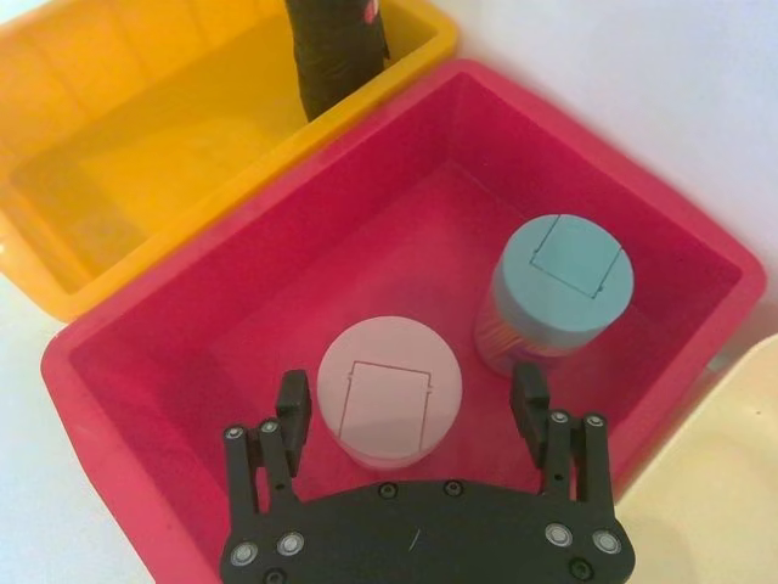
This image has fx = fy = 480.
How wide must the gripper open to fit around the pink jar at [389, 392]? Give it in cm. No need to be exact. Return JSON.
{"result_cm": 5}
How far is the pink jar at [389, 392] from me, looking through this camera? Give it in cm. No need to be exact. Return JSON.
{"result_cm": 16}
